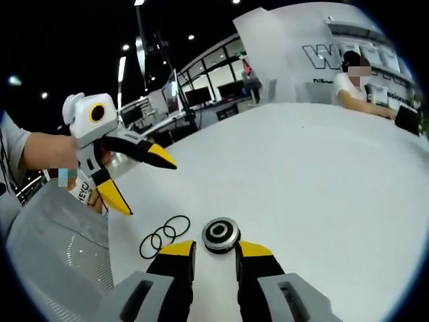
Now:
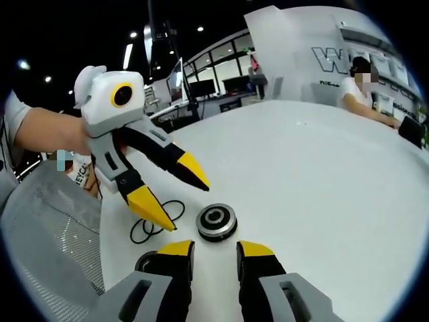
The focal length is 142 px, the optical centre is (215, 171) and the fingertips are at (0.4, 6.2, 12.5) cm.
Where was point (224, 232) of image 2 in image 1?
[229, 245]
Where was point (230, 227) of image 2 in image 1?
[234, 239]
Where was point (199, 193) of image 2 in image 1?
[202, 207]
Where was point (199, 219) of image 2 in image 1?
[204, 233]
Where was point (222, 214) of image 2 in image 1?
[225, 228]
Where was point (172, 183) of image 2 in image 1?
[176, 197]
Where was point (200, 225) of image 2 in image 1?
[205, 239]
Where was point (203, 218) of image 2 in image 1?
[208, 232]
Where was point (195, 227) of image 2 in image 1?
[201, 240]
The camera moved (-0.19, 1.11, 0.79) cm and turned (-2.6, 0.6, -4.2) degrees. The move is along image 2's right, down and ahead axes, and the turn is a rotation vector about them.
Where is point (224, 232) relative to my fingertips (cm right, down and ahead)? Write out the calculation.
Same point in image 1: (229, 245)
Lens distortion: small
With the camera's turn undone = (229, 245) rotated by (2.6, -0.6, 4.2) degrees = (222, 238)
Shift in y = 238 − 232 = 6 px, too small to triangulate
Depth by eye ≈ 12.8 cm
Right of the camera ≈ 0.9 cm
Down from the camera ≈ 5.9 cm
From the fingertips = (right, down, depth) − fingertips = (0.9, 5.9, 12.8) − (0.4, 6.2, 12.5) = (0.5, -0.3, 0.3) cm
Between the fingers? yes
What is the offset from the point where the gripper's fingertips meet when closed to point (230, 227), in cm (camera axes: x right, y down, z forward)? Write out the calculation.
Same point in image 1: (234, 239)
Lens distortion: small
With the camera's turn undone = (234, 239) rotated by (2.6, -0.6, 4.2) degrees = (227, 232)
Shift in y = 232 − 227 = 5 px, too small to triangulate
Depth by eye ≈ 13.1 cm
Right of the camera ≈ 1.5 cm
Down from the camera ≈ 5.4 cm
From the fingertips = (right, down, depth) − fingertips = (1.5, 5.4, 13.1) − (0.4, 6.2, 12.5) = (1.1, -0.8, 0.6) cm
Between the fingers? maybe
